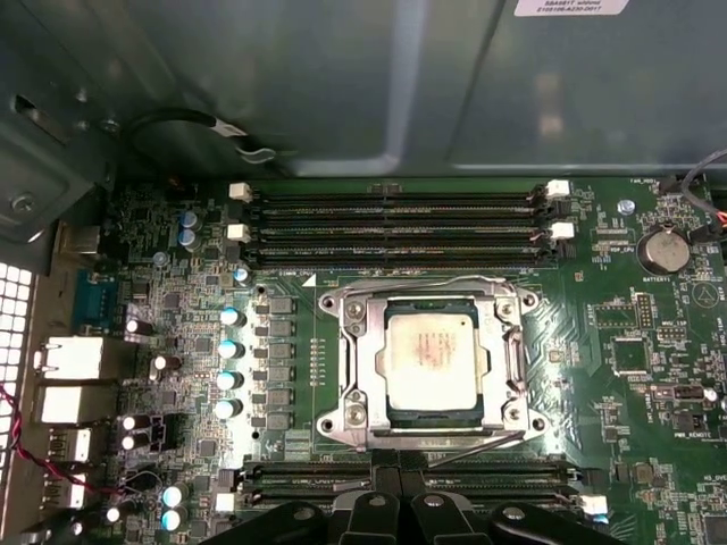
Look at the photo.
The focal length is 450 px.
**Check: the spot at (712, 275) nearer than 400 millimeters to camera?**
yes

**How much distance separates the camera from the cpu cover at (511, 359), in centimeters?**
20.0

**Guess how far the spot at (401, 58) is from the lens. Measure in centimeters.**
14.6

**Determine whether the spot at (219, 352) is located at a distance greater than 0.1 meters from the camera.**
yes

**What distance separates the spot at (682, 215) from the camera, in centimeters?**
22.0

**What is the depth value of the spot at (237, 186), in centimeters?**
20.6

